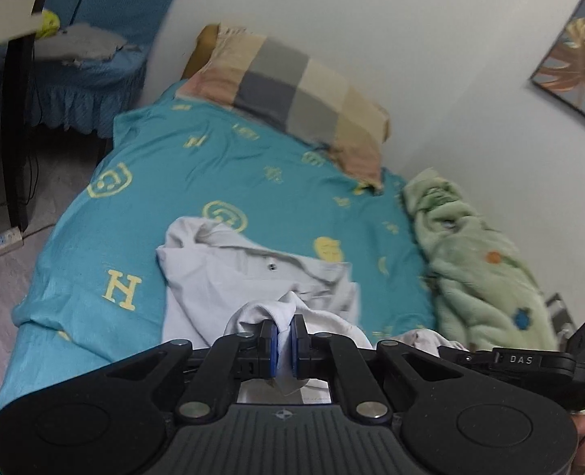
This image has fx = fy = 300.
What is the depth separation between point (x=448, y=297) and point (x=155, y=11), the farther of the two, in inches? Format: JSON
Answer:
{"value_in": 7.7}
So how far away from us is the shirt at (x=241, y=275) in this picture, in inches? Format: JSON
Answer:
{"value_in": 14.9}
At what distance from the camera does point (x=253, y=110) appear, in inches? Format: JSON
Answer:
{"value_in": 31.9}
